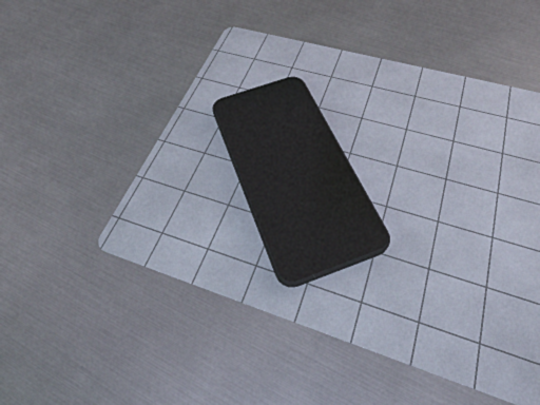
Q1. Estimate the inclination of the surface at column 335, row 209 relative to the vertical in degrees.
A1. 90 deg

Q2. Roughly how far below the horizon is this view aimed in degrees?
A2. 63 deg

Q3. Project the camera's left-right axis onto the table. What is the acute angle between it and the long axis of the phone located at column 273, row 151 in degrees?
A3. 70 deg

